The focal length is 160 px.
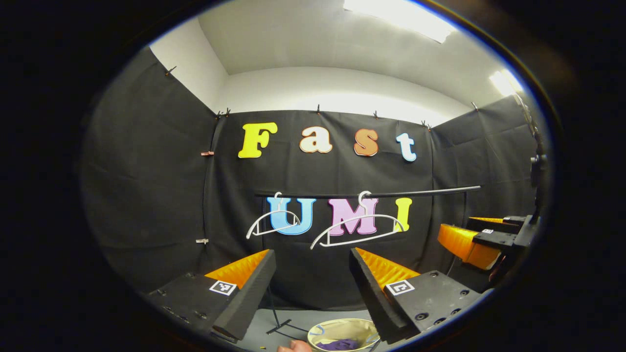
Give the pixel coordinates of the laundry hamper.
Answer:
(323, 328)

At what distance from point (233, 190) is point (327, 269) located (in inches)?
34.52

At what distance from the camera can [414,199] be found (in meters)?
0.87

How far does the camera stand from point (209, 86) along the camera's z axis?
3.799ft

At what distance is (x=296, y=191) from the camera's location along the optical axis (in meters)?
0.96

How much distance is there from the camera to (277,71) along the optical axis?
1497mm

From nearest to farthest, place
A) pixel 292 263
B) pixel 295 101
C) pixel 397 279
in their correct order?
pixel 397 279, pixel 292 263, pixel 295 101

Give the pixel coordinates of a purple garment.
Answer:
(337, 344)

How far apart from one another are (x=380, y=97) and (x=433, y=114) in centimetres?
76.6

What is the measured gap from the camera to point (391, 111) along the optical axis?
1416 mm

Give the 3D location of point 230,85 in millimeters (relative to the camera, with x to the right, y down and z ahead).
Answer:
(-1056, -1309, 1445)

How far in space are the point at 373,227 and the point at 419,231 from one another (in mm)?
346

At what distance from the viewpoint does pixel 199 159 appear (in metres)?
0.89

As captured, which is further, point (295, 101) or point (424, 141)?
point (295, 101)

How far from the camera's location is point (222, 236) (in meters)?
0.90

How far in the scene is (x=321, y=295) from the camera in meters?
0.81

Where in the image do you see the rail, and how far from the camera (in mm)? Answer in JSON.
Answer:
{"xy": [372, 195], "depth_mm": 442}

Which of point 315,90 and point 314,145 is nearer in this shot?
point 314,145

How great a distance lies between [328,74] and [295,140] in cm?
127.6

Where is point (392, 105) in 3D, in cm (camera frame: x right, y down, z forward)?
(89.8, -90.7, 143.7)
